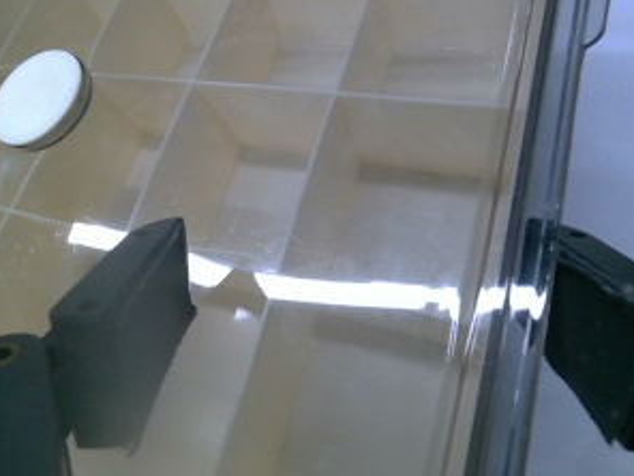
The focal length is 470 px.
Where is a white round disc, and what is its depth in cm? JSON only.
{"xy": [39, 97], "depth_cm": 14.7}
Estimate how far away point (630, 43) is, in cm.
17.9
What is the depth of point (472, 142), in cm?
15.8
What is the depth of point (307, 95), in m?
0.16
